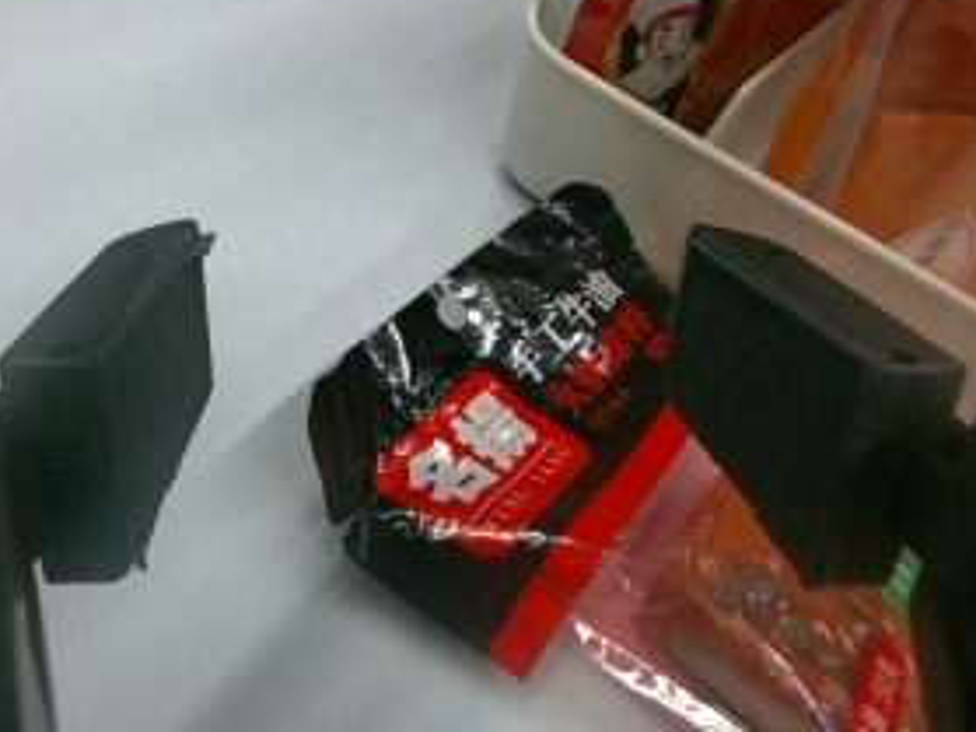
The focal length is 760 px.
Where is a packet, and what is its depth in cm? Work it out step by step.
Location: (498, 432)
Edge pixels: (394, 320), (644, 493)
Size in the image = √((644 - 394)² + (493 - 320)²) = 304 px
Physical size ≈ 6.4 cm
Depth = focal length × physical size / size in the image = 760 × 6.4 / 304 = 16.0 cm
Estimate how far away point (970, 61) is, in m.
0.158
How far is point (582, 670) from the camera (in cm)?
14.7
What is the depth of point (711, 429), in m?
0.099
